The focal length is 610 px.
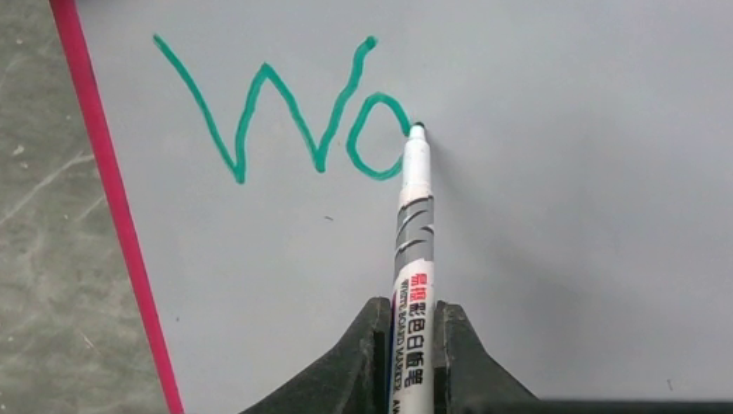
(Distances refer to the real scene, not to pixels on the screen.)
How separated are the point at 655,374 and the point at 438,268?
0.14 meters

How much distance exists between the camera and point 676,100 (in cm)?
19.4

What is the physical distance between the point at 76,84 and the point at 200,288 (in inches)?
3.36

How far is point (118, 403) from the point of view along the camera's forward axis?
346 mm

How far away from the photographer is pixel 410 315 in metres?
0.13

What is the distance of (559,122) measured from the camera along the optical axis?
0.652ft

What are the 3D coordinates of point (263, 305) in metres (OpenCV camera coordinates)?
(-0.040, 0.039, 0.244)

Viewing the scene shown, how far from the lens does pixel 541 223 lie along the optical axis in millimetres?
225

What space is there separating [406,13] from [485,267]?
0.346 feet

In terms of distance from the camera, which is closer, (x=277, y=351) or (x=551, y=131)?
(x=551, y=131)

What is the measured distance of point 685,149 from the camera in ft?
0.68

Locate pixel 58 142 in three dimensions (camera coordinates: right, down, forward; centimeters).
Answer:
(-18.2, -3.8, 39.1)

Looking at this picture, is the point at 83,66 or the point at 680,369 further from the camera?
the point at 680,369

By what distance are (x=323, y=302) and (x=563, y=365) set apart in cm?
12.0

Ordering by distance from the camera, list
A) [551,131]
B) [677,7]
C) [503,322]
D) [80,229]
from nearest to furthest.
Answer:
[677,7] → [551,131] → [503,322] → [80,229]

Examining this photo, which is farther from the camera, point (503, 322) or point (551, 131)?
point (503, 322)

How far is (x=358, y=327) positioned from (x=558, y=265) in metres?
0.14

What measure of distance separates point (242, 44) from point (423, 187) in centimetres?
6.7

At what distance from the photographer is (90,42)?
0.594ft

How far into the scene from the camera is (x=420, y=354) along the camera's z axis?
0.12 m

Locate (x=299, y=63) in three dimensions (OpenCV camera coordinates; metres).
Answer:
(-0.019, -0.042, 0.186)

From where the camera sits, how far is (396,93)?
0.19 m

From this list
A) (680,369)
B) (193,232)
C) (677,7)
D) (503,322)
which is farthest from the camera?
(680,369)
